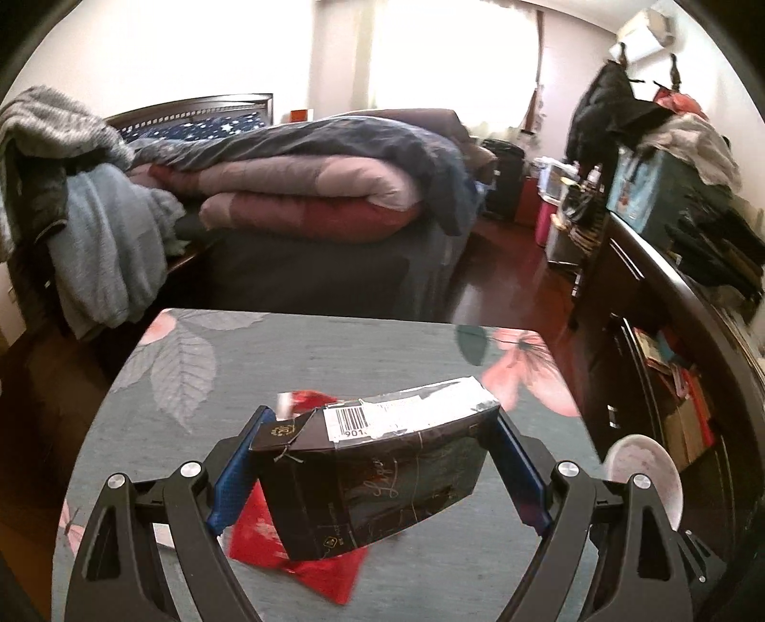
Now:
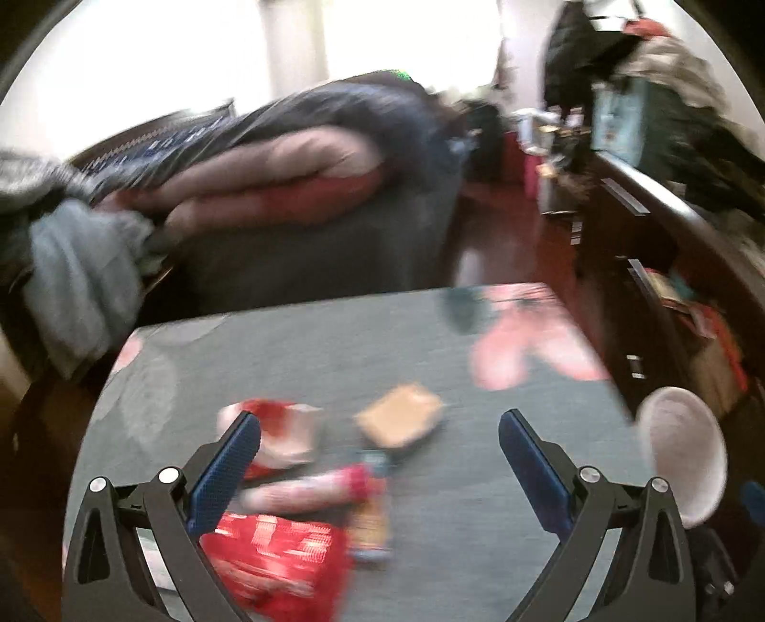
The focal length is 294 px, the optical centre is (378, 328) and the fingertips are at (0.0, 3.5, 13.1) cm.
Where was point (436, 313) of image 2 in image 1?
[454, 344]
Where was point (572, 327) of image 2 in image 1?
[562, 371]
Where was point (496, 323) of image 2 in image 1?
[501, 359]
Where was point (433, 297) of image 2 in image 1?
[452, 330]
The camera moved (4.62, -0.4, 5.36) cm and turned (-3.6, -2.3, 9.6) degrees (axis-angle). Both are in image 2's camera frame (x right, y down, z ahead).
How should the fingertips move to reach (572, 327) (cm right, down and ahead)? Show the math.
Match in image 1: (562, 371)
Lens distortion: too large to triangulate
Depth by eye ≈ 26.8 cm
Right of the camera ≈ 21.1 cm
Down from the camera ≈ -0.2 cm
From the fingertips = (right, down, depth) − fingertips = (21.1, -0.2, 26.8) − (0.0, 3.5, 13.1) = (21.1, -3.7, 13.7) cm
Between the fingers? no
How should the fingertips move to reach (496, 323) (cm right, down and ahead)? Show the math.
Match in image 1: (501, 359)
Lens distortion: too large to triangulate
Depth by eye ≈ 28.0 cm
Right of the camera ≈ 11.9 cm
Down from the camera ≈ -0.6 cm
From the fingertips = (right, down, depth) − fingertips = (11.9, -0.6, 28.0) − (0.0, 3.5, 13.1) = (11.9, -4.1, 14.9) cm
Between the fingers? no
